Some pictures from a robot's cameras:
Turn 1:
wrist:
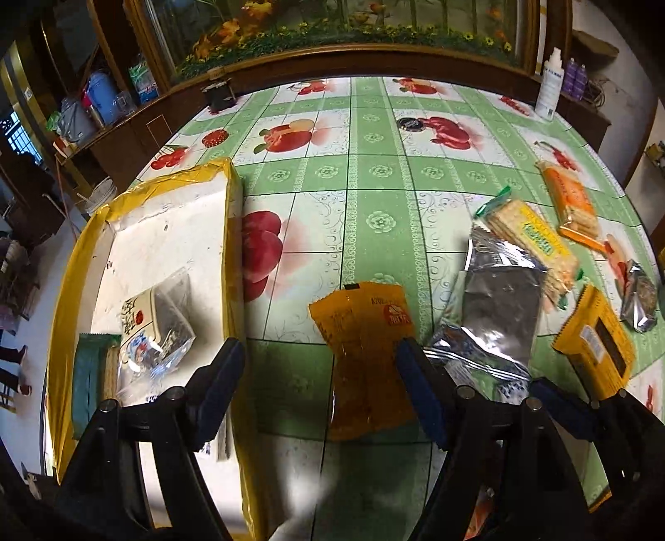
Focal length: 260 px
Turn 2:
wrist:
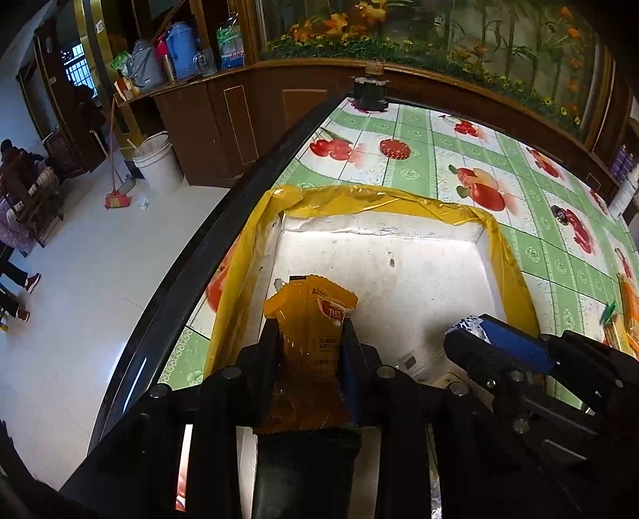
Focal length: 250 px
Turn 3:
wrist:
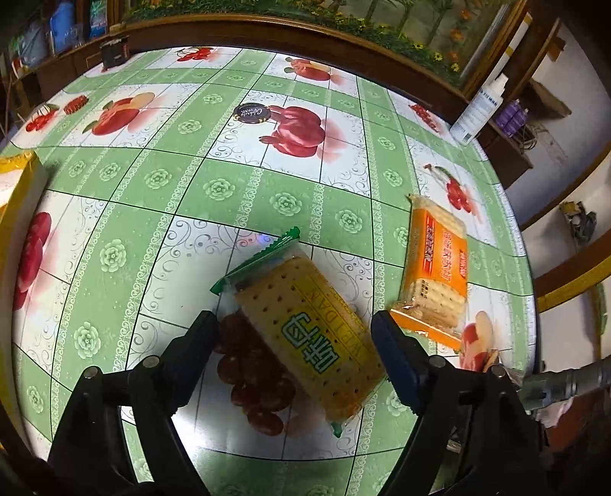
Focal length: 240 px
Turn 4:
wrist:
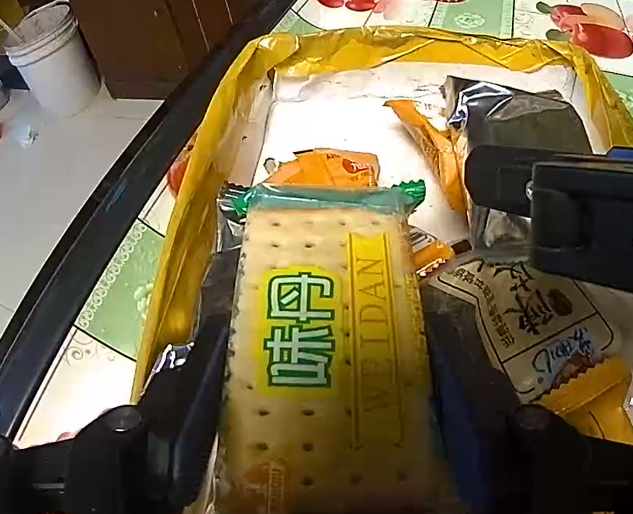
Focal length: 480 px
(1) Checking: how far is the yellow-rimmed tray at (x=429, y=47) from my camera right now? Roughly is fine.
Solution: 0.23 meters
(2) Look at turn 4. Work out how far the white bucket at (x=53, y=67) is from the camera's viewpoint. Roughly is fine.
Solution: 1.42 meters
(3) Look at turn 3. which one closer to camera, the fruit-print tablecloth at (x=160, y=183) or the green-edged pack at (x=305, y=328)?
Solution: The green-edged pack
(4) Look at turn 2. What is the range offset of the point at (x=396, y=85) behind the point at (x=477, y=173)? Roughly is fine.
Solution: 0.55 meters
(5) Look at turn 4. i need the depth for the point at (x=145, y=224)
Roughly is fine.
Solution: 0.21 meters
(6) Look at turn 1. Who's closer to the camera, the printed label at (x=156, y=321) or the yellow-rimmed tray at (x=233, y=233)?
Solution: The printed label
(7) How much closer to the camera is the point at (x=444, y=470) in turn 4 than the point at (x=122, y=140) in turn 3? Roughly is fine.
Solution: 0.06 meters
